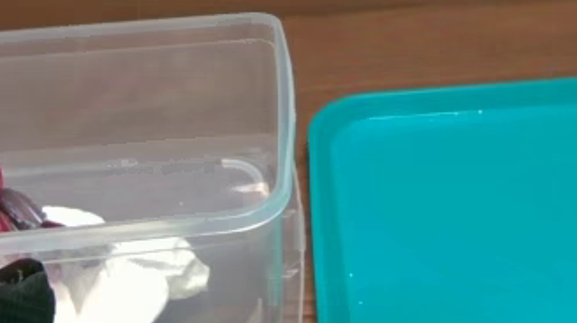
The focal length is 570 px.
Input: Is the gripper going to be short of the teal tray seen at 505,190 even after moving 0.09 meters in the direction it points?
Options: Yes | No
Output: Yes
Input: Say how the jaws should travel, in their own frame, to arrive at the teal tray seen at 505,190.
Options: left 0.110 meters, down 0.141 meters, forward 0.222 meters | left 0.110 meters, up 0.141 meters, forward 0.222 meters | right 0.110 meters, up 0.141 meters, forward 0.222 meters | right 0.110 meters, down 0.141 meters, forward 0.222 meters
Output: right 0.110 meters, down 0.141 meters, forward 0.222 meters
